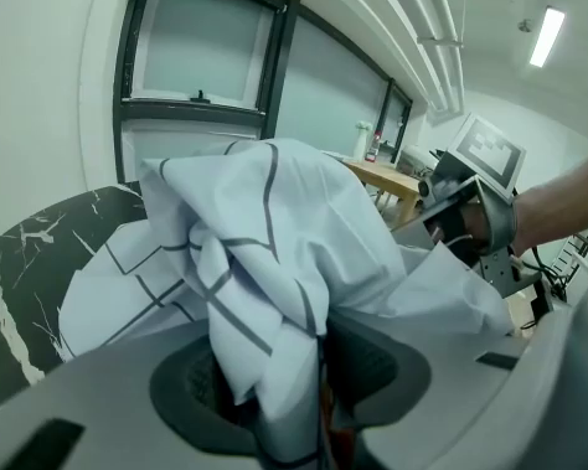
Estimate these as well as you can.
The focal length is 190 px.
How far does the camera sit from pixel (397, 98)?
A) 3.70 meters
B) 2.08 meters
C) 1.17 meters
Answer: B
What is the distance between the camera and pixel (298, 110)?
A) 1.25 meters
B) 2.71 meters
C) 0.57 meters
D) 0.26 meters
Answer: A
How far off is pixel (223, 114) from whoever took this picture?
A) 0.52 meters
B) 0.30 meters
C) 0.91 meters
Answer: C
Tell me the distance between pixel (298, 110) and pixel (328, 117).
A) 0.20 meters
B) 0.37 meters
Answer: B
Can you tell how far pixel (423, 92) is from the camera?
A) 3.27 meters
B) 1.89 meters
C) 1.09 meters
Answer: B
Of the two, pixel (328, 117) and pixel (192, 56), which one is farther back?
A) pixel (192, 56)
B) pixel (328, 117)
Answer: B
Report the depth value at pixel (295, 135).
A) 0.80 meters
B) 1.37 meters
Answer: B
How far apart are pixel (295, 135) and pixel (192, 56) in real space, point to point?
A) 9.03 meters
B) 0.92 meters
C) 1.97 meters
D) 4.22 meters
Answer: B
